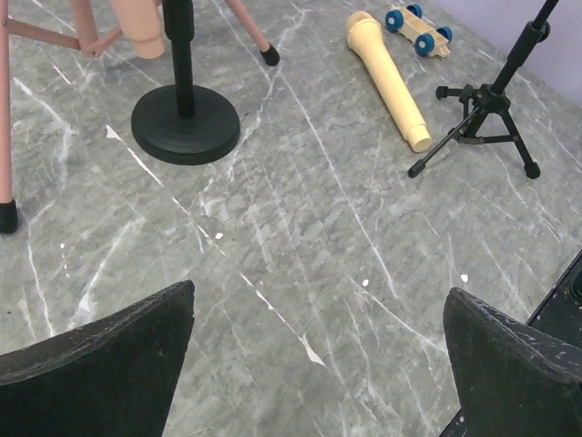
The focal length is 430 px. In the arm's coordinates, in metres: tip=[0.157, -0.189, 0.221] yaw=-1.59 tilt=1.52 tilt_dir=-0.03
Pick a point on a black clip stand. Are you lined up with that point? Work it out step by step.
Black clip stand: at (490, 102)
Where the gripper would land if it went straight down: (257, 430)
Offset right in the image ≈ 0.211 m
Offset up in the image ≈ 0.337 m
Image right, in the arm's axes = (cos(yaw), sin(yaw)) = (cos(-1.59), sin(-1.59)) = (-0.019, -1.000)
Image up, in the arm's axes = (-sin(yaw), cos(yaw)) = (1.000, -0.019)
Move = offset right · image right + offset up · image up = 0.211 · (-0.019, -1.000) + 0.337 · (1.000, -0.019) = (0.333, -0.217) m
New position = tip + move = (0.157, -0.189) + (0.333, -0.217) = (0.490, -0.406) m
Length of the move = √(0.333² + (-0.217)²) = 0.397 m
Lined up (within 0.02 m)? 0.397 ≥ 0.02, so no
